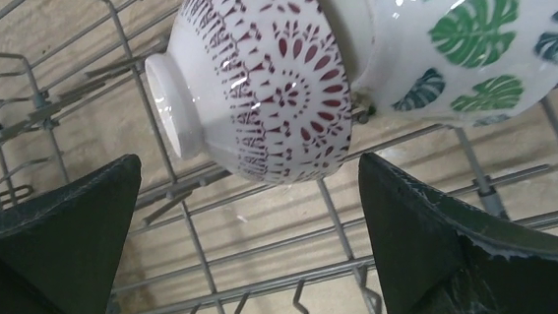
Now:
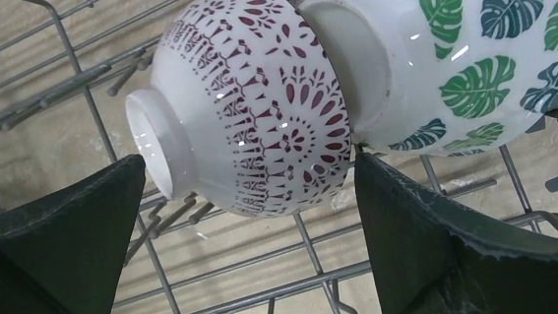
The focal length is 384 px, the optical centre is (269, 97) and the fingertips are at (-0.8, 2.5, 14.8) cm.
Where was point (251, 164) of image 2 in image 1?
[247, 119]
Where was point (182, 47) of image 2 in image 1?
[189, 12]
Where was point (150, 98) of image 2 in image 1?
[160, 61]
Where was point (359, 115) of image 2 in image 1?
[357, 72]
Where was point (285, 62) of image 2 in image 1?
[279, 17]
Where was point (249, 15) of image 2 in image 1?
out of view
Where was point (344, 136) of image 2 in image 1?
[343, 93]
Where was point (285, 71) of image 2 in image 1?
[278, 26]
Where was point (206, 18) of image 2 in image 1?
out of view
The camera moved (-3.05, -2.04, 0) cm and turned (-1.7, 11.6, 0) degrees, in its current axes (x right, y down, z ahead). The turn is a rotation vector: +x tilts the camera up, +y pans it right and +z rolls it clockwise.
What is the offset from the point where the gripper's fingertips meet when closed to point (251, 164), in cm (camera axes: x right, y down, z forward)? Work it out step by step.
In image 1: (247, 119)
Lens distortion: small
Without the rotation = (247, 119) rotated by (1.7, -11.6, 0) degrees = (167, 108)
Shift in x = 167 - 251 = -84 px
Pixels from centre = 167 - 269 = -102 px
Depth = (focal length * move right - pixels from centre * move ahead) / shift = (384 * (-3.05) - (-102) * 0) / (-84) = (-1171.2 - 0) / (-84) = -1171.2 / (-84) = 13.9 cm
Right of the camera = (x - centre x) * depth / focal length = (251 - 269) * 13.9 / 384 = -0.7 cm
Down from the camera = (y - centre y) * depth / focal length = (164 - 97) * 13.9 / 384 = 2.4 cm
From the fingertips = (right, down, depth) - fingertips = (-0.7, 2.4, 13.9) - (-0.8, 2.5, 14.8) = (0.1, -0.1, -0.9) cm
Between the fingers? yes
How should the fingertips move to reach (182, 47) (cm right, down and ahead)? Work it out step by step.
In image 1: (189, 12)
Lens distortion: small
Without the rotation = (189, 12) rotated by (1.7, -11.6, 0) degrees = (102, -6)
Shift in x = 102 - 182 = -80 px
Pixels from centre = 102 - 269 = -167 px
Depth = (focal length * move right - pixels from centre * move ahead) / shift = (384 * (-3.05) - (-167) * 0) / (-80) = (-1171.2 - 0) / (-80) = -1171.2 / (-80) = 14.6 cm
Right of the camera = (x - centre x) * depth / focal length = (182 - 269) * 14.6 / 384 = -3.3 cm
Down from the camera = (y - centre y) * depth / focal length = (47 - 97) * 14.6 / 384 = -1.9 cm
From the fingertips = (right, down, depth) - fingertips = (-3.3, -1.9, 14.6) - (-0.8, 2.5, 14.8) = (-2.5, -4.4, -0.2) cm
Between the fingers? no
